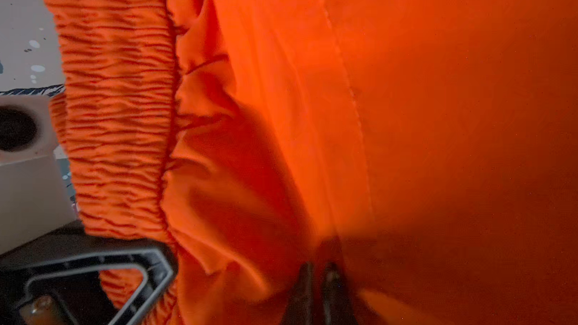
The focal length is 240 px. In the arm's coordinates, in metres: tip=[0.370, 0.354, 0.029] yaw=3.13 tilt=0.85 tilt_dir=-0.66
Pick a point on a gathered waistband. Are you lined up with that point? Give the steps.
Gathered waistband: at (117, 93)
Where the gripper would land if lowered straight down: (315, 275)
Gap right in the picture ~ -0.057 m
Gap up in the picture ~ 0.066 m
Picture right, in the arm's axes = (cos(yaw), sin(yaw)) = (cos(3.13), sin(3.13)) = (-1.000, 0.012)
Picture up, in the arm's axes = (-sin(yaw), cos(yaw)) = (-0.012, -1.000)
Move = gap right * picture right + gap up * picture up = -0.057 * (-1.000, 0.012) + 0.066 * (-0.012, -1.000) = (0.056, -0.067) m
New position = tip + move = (0.370, 0.354) + (0.056, -0.067) = (0.426, 0.287) m
Distance to move = sqrt(0.056**2 + (-0.067)**2) = 0.087 m
Lined up (within 0.02 m)? 0.087 >= 0.02, so no
